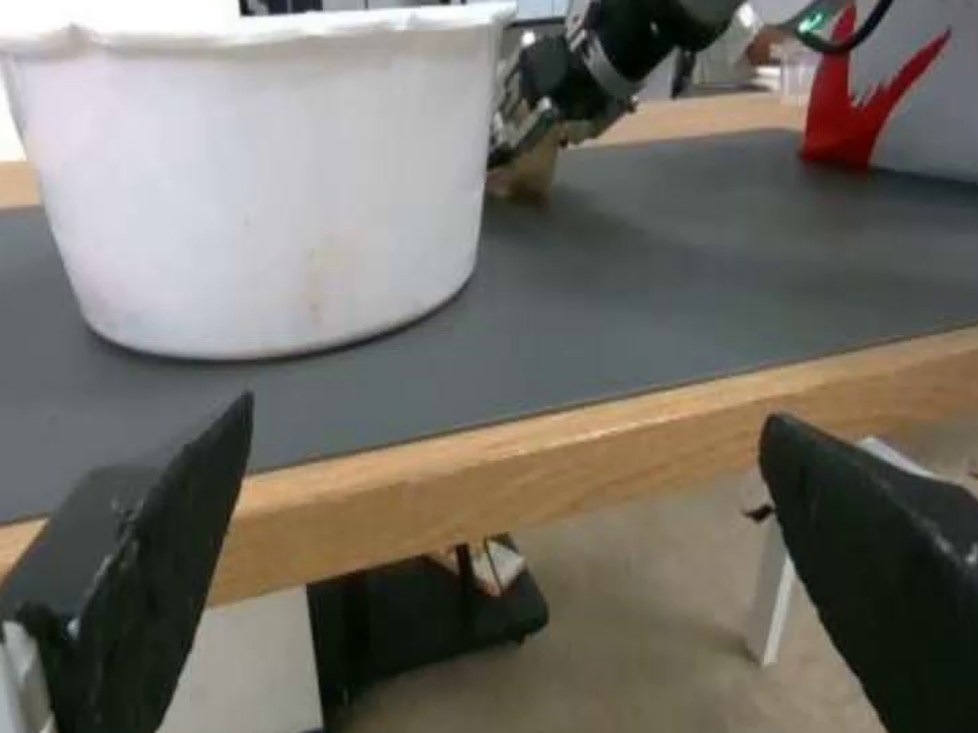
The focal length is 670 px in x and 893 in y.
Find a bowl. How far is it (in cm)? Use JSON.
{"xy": [263, 176], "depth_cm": 23.4}
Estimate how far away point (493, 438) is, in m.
0.23
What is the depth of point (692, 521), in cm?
155.7
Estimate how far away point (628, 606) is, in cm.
133.7
